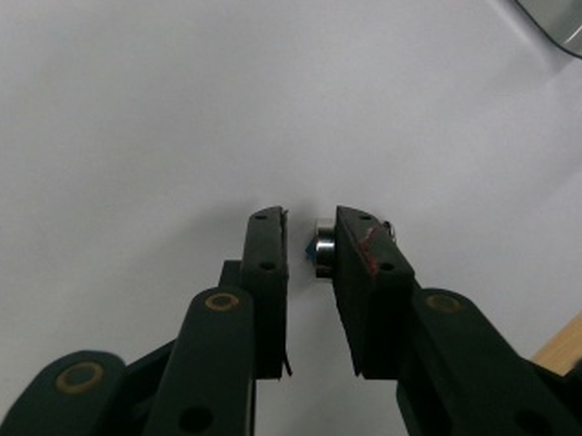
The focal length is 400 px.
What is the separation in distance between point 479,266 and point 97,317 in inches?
4.67

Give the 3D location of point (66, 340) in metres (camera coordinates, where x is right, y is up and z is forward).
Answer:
(-0.069, -0.038, 0.117)

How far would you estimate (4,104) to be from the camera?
10.7 cm

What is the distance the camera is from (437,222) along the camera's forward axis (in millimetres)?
122

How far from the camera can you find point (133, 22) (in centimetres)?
10.7

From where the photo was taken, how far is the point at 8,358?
0.116m

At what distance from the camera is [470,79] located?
0.117 m

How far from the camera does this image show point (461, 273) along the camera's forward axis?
0.125 metres

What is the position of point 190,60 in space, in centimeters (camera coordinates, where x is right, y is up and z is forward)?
(-2.8, 4.4, 11.0)

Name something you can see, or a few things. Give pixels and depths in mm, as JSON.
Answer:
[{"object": "small silver cufflink", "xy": [324, 247], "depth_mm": 94}]

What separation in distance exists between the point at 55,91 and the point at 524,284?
0.499 ft

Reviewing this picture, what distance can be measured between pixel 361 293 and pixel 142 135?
0.075 m

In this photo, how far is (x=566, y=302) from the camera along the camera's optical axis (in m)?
0.129

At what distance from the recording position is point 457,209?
122mm
